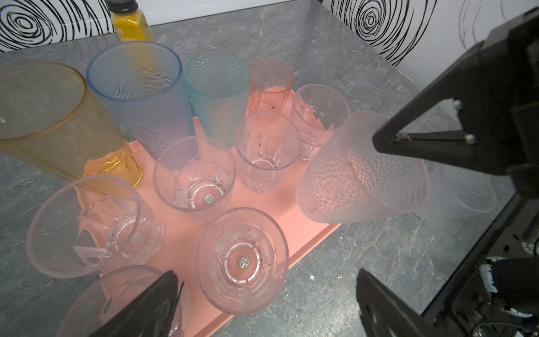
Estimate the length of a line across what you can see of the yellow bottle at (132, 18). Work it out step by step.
Physical size: about 5.0 cm
Opposite edges: (114, 26), (143, 14)
Apparent size = sqrt((143 - 114)^2 + (26 - 14)^2) = 31 px
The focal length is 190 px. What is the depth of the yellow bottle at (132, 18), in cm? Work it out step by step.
Depth = focal length * physical size / apparent size = 190 * 5.0 / 31 = 30.6 cm
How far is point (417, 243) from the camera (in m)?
0.294
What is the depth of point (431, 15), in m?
0.448
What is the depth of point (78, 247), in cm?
18.7
